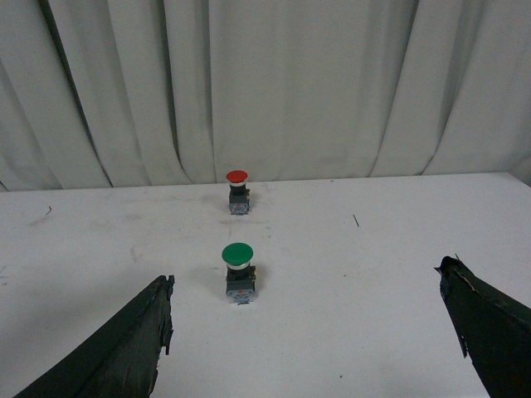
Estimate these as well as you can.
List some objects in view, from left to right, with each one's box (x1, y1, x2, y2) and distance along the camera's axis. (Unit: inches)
gray curtain: [0, 0, 531, 191]; 23.1 in
green push button: [222, 242, 253, 267]; 16.1 in
red push button: [227, 170, 248, 184]; 23.0 in

